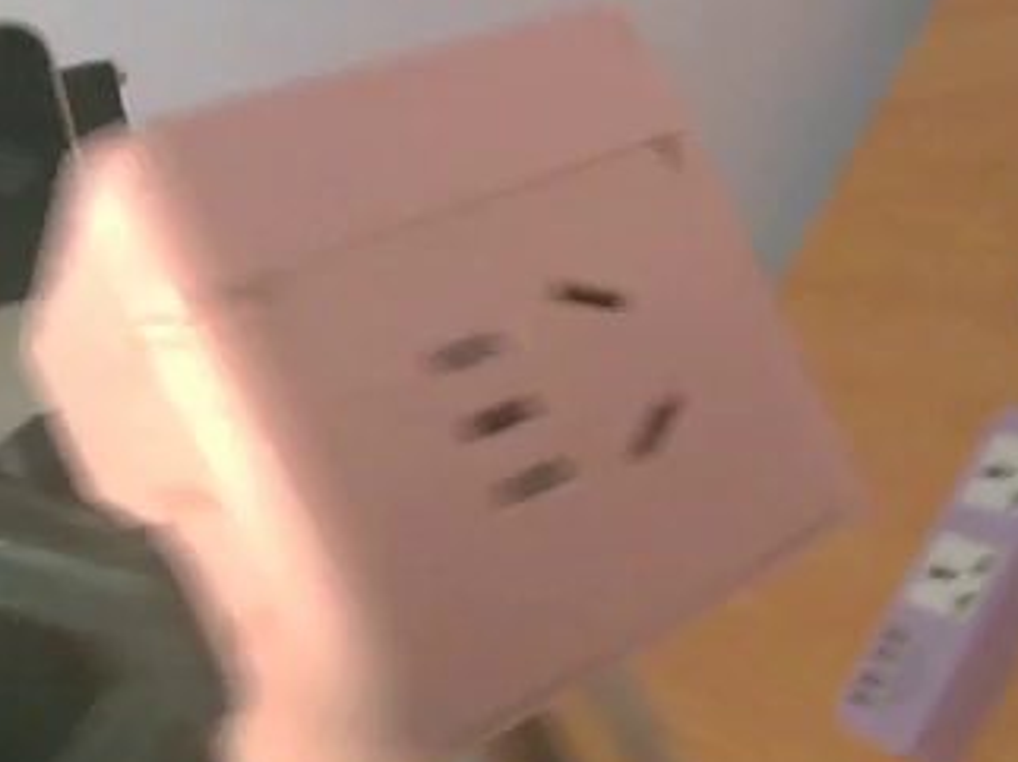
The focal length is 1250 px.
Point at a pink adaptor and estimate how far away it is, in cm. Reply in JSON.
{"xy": [418, 346], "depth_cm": 11.2}
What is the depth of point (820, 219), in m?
0.77
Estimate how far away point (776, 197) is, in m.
0.82
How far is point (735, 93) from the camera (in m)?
0.79
